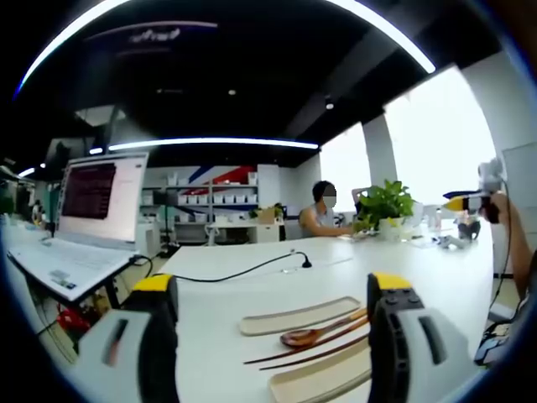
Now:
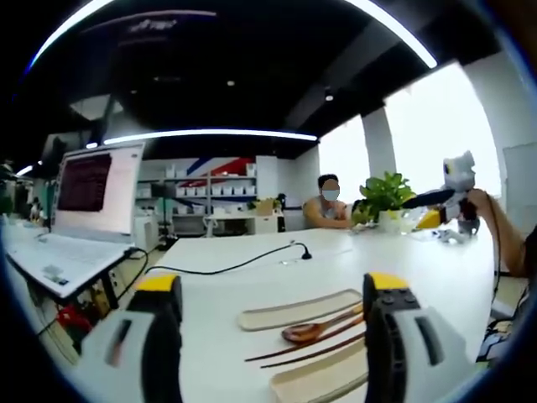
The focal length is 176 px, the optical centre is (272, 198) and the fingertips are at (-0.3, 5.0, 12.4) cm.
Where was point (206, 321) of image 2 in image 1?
[207, 326]
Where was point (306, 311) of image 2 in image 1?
[305, 318]
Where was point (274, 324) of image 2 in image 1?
[273, 329]
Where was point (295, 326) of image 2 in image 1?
[294, 331]
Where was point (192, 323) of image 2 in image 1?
[192, 328]
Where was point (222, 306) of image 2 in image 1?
[223, 313]
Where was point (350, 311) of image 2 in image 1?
[347, 317]
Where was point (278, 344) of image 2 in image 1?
[276, 348]
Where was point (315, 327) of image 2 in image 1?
[313, 332]
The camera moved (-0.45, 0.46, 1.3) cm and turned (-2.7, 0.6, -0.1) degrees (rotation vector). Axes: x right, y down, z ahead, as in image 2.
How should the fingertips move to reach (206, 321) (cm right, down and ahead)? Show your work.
Same point in image 1: (207, 326)
Lens distortion: too large to triangulate
Depth by eye ~ 23.4 cm
Right of the camera ~ -11.4 cm
Down from the camera ~ 21.1 cm
Offset = (right, down, depth) - fingertips = (-11.4, 21.1, 23.4) - (-0.3, 5.0, 12.4) = (-11.1, 16.1, 11.0) cm
Would closing now pinch that exact spot? no
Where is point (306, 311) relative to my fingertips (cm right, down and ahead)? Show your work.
Same point in image 1: (305, 318)
Lens distortion: too large to triangulate
Depth by eye ~ 26.9 cm
Right of the camera ~ 6.2 cm
Down from the camera ~ 20.6 cm
Offset = (right, down, depth) - fingertips = (6.2, 20.6, 26.9) - (-0.3, 5.0, 12.4) = (6.5, 15.6, 14.5) cm
Would closing now pinch that exact spot? no
